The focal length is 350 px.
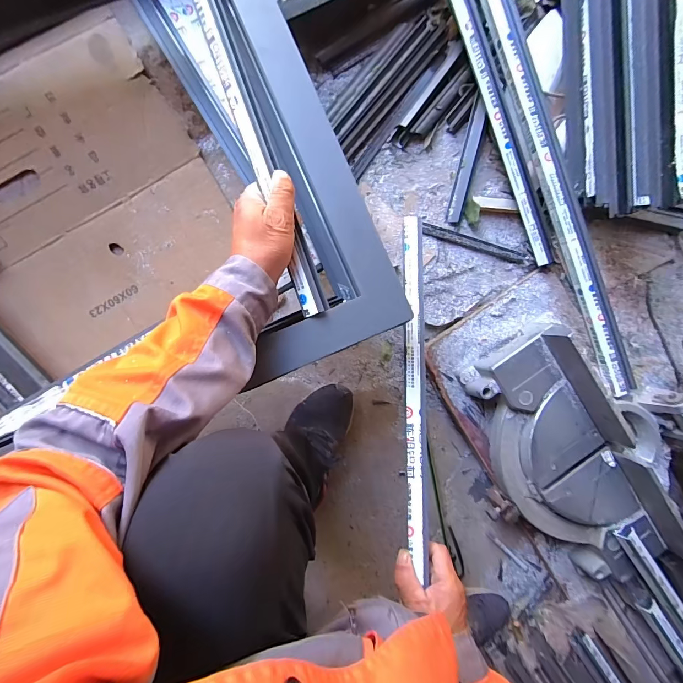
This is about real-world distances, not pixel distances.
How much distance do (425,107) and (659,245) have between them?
0.58m

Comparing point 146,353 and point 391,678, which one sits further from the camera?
point 146,353

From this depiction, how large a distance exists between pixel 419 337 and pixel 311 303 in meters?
0.17

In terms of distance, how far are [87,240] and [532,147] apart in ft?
2.60

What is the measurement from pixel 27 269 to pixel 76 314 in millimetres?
110

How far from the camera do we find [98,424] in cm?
24.7

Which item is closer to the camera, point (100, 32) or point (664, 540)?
point (100, 32)

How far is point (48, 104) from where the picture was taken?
22.26 inches

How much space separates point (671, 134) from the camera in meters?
0.49

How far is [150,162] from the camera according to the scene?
61.8 cm

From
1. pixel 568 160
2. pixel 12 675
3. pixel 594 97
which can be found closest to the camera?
pixel 12 675

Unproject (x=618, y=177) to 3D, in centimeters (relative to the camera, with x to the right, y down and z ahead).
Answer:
(45.3, -26.9, 57.8)

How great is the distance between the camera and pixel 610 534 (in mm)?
655

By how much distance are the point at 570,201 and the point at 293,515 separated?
2.160ft

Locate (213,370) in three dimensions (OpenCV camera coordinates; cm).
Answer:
(-11.1, 2.5, 30.7)

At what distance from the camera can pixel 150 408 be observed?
25.3 cm

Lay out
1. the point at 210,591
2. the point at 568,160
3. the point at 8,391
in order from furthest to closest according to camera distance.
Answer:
1. the point at 568,160
2. the point at 8,391
3. the point at 210,591

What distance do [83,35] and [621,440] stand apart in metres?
1.09

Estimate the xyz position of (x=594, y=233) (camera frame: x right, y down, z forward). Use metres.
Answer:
(0.526, -0.224, 0.737)

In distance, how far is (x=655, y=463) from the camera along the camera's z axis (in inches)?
25.32

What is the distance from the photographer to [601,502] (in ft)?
2.17

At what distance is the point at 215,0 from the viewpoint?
1.310 ft

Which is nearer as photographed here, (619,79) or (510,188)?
(619,79)
